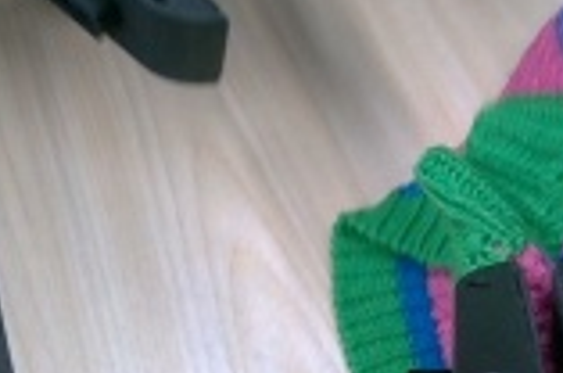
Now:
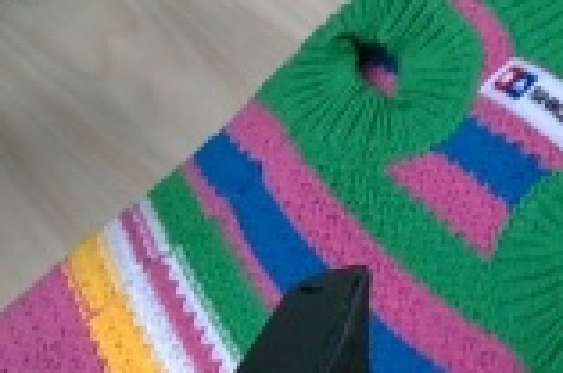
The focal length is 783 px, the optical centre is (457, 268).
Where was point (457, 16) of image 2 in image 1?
out of view
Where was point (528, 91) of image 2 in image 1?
out of view
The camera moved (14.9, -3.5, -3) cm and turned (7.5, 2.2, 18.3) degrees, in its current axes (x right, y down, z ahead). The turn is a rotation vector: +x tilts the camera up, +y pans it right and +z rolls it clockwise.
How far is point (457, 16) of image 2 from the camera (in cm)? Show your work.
Same point in image 1: out of view, so can't triangulate
Depth by eye ~ 23.2 cm
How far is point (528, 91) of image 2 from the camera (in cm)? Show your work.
Same point in image 1: out of view, so can't triangulate
Depth by eye ~ 20.5 cm
